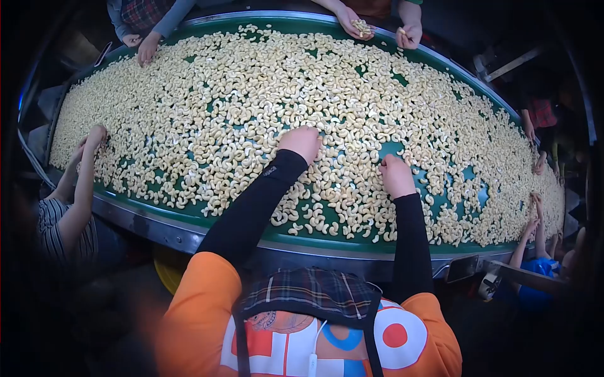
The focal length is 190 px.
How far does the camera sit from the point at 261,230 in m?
0.345

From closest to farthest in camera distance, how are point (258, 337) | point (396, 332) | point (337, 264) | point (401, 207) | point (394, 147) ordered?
point (258, 337) < point (396, 332) < point (401, 207) < point (337, 264) < point (394, 147)

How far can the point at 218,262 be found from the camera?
9.85 inches

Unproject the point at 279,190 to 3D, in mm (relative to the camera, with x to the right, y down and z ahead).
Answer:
(-50, -2, 352)

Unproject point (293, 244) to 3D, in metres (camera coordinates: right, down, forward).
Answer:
(-0.030, 0.120, 0.426)

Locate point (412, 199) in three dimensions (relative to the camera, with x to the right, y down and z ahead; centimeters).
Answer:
(21.9, 1.6, 35.9)

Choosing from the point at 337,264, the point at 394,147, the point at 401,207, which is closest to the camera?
the point at 401,207

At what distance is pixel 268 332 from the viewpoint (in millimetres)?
158

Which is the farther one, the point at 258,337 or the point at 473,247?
the point at 473,247

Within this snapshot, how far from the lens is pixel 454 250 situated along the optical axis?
450 mm

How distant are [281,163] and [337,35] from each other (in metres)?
0.465

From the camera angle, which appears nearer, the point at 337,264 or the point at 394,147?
the point at 337,264

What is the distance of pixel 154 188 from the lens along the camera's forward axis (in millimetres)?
418

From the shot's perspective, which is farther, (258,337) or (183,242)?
(183,242)

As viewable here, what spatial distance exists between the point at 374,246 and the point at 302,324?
0.308 meters

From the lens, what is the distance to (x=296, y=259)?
0.424m

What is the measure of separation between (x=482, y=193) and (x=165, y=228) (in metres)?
0.997

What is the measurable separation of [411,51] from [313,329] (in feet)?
2.608

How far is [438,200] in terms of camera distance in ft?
1.532

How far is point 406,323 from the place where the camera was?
0.178m

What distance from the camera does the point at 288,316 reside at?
186mm

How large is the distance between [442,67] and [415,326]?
0.795 meters

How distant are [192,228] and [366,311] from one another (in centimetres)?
41.2
